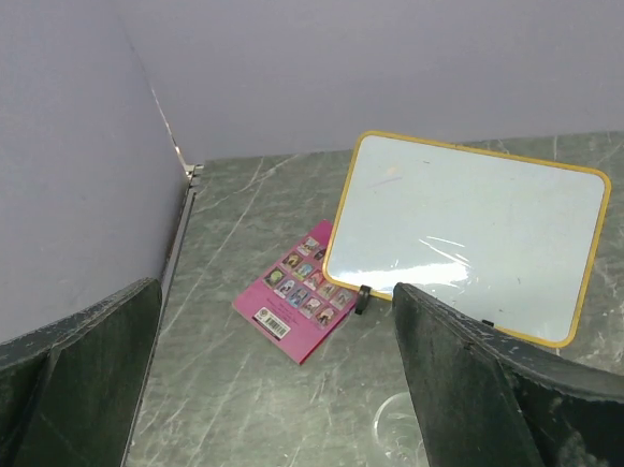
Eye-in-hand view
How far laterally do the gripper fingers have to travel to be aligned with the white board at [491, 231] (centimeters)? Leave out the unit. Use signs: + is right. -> +25.2
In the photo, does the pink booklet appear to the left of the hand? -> Nope.
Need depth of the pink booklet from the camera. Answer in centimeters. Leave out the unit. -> 57.5
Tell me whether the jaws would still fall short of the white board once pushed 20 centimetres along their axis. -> Yep.
